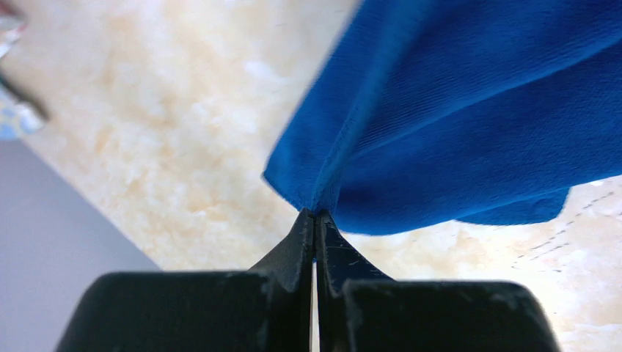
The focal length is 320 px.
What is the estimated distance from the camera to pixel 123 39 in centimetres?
21.7

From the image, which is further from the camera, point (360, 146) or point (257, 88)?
point (257, 88)

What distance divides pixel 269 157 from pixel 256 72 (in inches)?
2.10

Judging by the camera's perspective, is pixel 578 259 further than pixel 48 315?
No

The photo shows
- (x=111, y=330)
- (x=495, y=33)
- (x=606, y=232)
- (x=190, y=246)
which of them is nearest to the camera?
(x=111, y=330)

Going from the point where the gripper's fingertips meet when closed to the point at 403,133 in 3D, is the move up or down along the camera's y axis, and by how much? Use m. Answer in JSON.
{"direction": "up", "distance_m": 0.040}

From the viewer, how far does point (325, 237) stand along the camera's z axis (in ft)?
0.346

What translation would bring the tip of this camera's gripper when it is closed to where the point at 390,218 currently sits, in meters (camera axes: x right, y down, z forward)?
(0.042, 0.005, 0.032)

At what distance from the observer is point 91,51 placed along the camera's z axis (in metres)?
0.239

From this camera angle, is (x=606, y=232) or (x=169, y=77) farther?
(x=169, y=77)

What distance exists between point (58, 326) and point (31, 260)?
8.9cm

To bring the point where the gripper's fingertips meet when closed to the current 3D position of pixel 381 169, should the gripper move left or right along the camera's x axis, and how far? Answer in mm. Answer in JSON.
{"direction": "right", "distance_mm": 36}

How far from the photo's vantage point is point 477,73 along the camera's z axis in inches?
4.94

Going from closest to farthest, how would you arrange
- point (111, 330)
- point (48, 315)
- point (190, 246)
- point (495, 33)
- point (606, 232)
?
1. point (111, 330)
2. point (495, 33)
3. point (606, 232)
4. point (190, 246)
5. point (48, 315)

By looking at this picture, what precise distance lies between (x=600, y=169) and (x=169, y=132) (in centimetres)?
26.8

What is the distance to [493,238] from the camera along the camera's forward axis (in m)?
0.182

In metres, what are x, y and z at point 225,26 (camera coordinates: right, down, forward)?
(-0.051, -0.084, 0.177)

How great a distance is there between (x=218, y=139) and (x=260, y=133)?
42mm

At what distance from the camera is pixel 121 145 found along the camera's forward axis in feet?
0.982

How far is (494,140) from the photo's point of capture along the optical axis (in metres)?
0.140

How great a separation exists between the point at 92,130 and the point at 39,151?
0.500ft

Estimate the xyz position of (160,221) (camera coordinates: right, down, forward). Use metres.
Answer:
(-0.176, 0.051, 0.356)

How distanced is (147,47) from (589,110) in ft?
0.801

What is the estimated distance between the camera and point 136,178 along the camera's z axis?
0.324m

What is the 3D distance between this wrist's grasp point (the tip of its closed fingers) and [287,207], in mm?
98

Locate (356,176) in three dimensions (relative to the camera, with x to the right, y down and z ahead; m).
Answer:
(0.023, 0.000, 0.183)

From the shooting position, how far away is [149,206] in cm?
34.6
